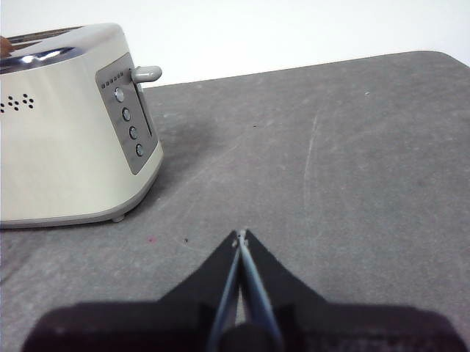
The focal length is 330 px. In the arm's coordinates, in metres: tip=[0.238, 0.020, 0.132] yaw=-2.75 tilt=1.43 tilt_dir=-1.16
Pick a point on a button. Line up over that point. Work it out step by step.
Button: pixel (119, 94)
Spot straight below the gripper: below the picture
Offset right in the picture ≈ -0.123 m
Offset up in the picture ≈ 0.236 m
Picture right, in the arm's axes = (cos(yaw), sin(yaw)) = (cos(-2.75), sin(-2.75)) = (-0.924, -0.382)
Picture up, in the arm's axes = (-sin(yaw), cos(yaw)) = (0.382, -0.924)
Move = offset right · picture right + offset up · picture up = -0.123 · (-0.924, -0.382) + 0.236 · (0.382, -0.924) = (0.204, -0.171) m
Target = tip + move = (0.238, 0.020) + (0.204, -0.171) = (0.442, -0.151) m
Distance to move = √(0.204² + (-0.171)²) = 0.266 m
Lined up already (within 0.02 m)? 0.266 ≥ 0.02, so no
